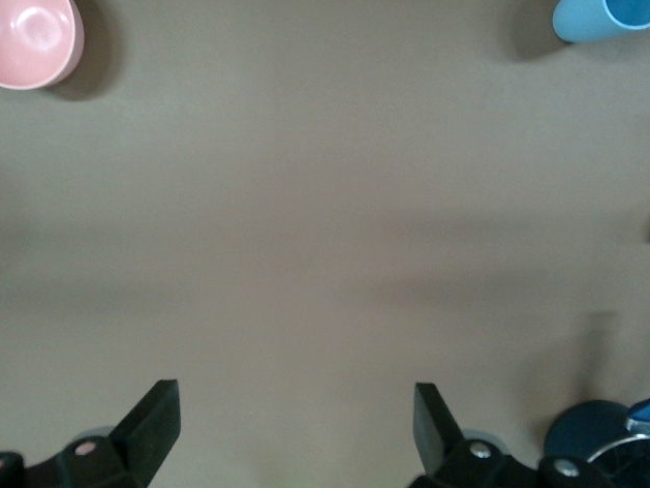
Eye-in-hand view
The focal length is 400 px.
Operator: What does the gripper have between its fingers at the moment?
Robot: The gripper has nothing between its fingers.
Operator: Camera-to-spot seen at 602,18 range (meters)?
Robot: 0.398
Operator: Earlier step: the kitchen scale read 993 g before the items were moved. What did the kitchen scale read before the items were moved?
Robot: 993 g
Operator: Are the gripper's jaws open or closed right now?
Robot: Open
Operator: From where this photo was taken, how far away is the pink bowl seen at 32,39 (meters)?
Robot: 0.463
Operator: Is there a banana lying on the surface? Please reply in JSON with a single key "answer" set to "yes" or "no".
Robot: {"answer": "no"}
